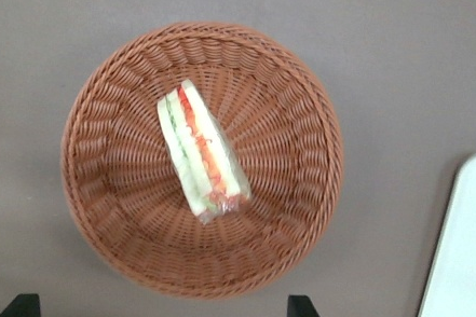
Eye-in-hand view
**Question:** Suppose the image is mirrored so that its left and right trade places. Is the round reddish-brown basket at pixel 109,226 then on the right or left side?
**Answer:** right

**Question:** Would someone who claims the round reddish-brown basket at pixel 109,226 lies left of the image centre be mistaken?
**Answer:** no

